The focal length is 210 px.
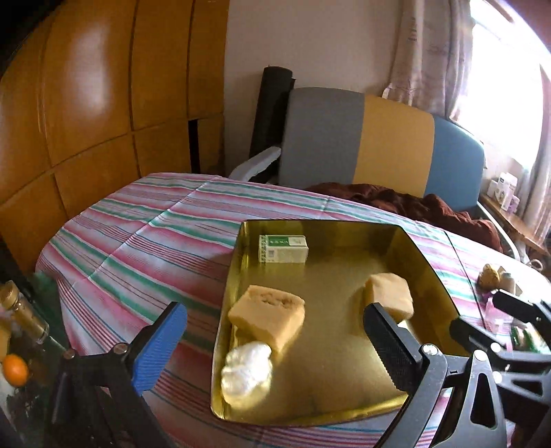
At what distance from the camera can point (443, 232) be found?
0.426m

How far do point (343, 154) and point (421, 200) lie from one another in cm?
42.2

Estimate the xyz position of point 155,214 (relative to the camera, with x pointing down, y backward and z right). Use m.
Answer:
(-0.062, -0.427, -0.270)

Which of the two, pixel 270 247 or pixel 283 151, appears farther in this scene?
pixel 283 151

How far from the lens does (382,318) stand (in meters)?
0.089

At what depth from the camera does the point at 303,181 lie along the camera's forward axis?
101.5 cm

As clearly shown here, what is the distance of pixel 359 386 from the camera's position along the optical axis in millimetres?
169

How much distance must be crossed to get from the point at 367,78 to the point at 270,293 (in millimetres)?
1273

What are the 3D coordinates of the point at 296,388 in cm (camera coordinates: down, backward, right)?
(14.6, -17.2, 2.2)

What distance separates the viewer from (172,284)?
0.897 feet

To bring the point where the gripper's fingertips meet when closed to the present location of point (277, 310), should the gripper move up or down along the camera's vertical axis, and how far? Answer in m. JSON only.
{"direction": "down", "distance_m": 0.036}

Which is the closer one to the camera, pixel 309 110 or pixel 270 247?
pixel 270 247

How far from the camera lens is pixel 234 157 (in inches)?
55.00

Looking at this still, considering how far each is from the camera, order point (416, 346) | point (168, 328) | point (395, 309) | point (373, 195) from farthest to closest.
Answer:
point (373, 195), point (395, 309), point (168, 328), point (416, 346)

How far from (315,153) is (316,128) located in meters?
0.130

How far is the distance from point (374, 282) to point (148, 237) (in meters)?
0.391

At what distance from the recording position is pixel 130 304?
9.24 inches

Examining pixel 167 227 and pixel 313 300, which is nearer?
pixel 313 300

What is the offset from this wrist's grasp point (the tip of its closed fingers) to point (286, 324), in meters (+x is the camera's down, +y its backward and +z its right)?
(0.046, -0.064, 0.012)

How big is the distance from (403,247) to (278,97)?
3.391 ft

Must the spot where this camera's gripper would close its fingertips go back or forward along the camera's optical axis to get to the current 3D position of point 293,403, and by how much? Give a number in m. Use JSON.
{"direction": "forward", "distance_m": 0.029}

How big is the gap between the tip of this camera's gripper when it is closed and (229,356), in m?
0.091

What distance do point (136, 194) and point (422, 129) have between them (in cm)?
120.2

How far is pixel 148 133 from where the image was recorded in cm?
70.8

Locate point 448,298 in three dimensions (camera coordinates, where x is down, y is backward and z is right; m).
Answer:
(0.073, -0.195, 0.225)

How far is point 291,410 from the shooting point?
0.153 meters

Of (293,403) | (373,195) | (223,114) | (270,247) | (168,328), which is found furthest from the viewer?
(223,114)
